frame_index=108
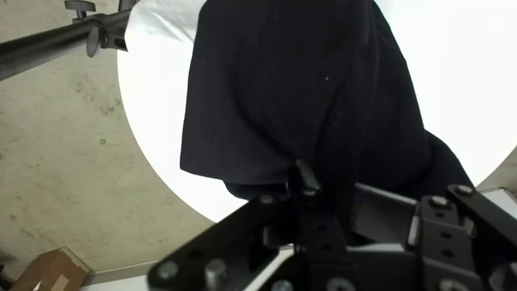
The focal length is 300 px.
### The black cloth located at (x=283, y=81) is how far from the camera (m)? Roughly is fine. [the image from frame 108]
0.2

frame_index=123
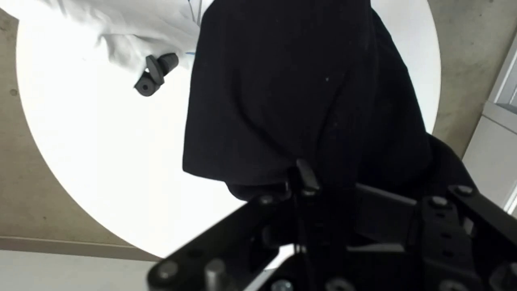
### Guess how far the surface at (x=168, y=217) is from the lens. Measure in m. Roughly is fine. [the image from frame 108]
1.9

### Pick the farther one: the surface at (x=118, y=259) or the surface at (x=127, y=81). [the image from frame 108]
surface at (x=118, y=259)

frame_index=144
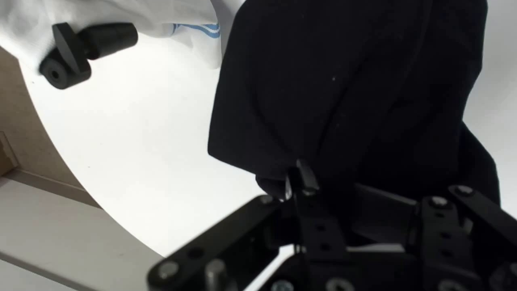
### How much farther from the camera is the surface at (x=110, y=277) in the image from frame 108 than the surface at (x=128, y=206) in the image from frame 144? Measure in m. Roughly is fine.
1.4

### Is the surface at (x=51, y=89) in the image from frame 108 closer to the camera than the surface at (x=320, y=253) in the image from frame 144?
No

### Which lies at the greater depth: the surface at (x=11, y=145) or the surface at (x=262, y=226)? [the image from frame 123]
surface at (x=11, y=145)

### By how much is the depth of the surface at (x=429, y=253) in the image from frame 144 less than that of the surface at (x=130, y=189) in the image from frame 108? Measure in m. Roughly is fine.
1.7

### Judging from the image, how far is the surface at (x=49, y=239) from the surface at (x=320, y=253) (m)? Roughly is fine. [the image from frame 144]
2.0

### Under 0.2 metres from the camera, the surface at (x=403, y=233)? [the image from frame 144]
Yes

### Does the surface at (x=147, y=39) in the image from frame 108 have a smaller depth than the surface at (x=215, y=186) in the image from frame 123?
Yes

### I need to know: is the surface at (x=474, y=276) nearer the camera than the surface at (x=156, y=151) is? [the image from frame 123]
Yes

